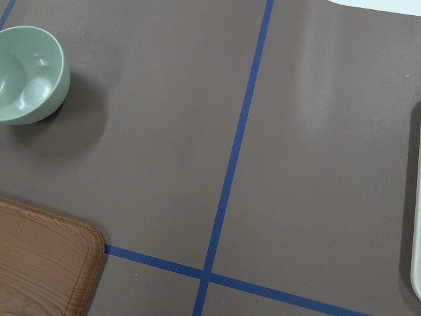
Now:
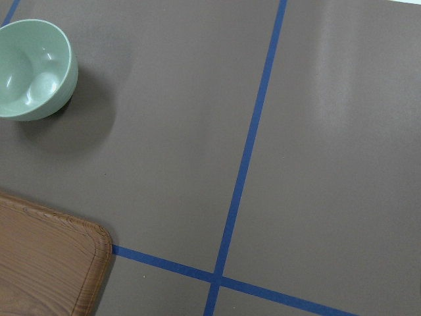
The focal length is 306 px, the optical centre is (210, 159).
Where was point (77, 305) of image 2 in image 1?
[71, 303]
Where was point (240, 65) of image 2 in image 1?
[227, 70]
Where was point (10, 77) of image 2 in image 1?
[3, 82]
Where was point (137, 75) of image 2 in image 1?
[128, 80]
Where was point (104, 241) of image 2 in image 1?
[97, 241]
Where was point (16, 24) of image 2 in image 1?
[9, 30]
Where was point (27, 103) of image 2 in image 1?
[20, 107]
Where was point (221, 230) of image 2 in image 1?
[210, 228]
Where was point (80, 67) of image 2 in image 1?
[72, 72]
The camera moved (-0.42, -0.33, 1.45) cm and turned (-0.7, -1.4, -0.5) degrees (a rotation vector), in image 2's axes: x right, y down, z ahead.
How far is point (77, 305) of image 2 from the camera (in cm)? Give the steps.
Match in image 1: (71, 303)
Lens distortion: small
Corrected for the turn = (71, 303) rotated by (0.7, 1.4, 0.5) degrees = (79, 296)
Shift in y = 296 - 305 = -9 px, too small to triangulate
Estimated depth ≈ 32.5 cm
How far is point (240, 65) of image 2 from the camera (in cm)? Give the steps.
Match in image 1: (227, 70)
Lens distortion: small
Corrected for the turn = (227, 70) rotated by (0.7, 1.4, 0.5) degrees = (235, 66)
Shift in x = 235 - 240 = -5 px, too small to triangulate
Estimated depth ≈ 40.1 cm
